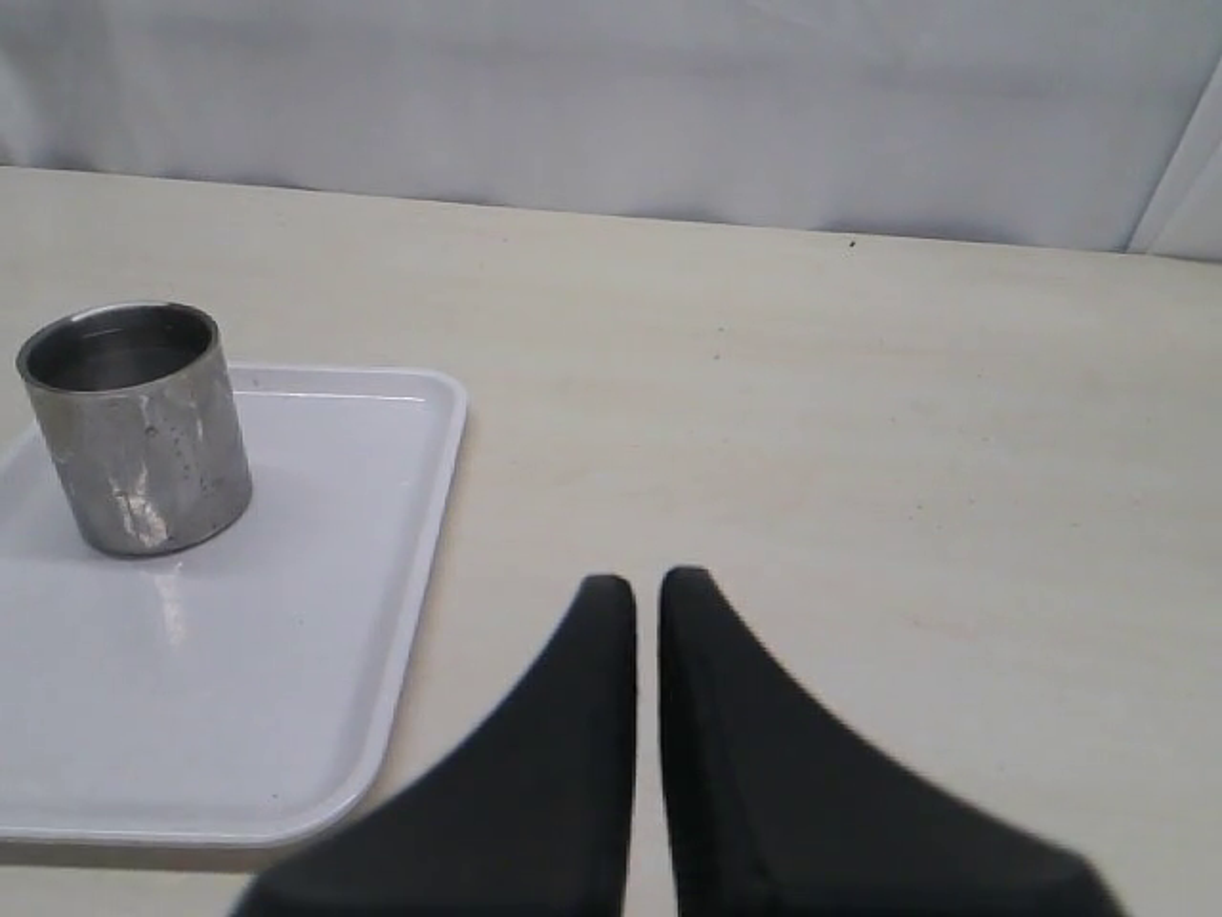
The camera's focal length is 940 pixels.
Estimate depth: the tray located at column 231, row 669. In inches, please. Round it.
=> 13 inches.
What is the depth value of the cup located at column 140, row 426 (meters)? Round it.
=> I'd say 0.36 meters.
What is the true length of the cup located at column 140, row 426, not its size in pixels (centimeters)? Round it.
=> Around 11 centimeters, longest side.
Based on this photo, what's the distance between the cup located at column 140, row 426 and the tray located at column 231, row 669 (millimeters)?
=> It's about 98 millimeters.
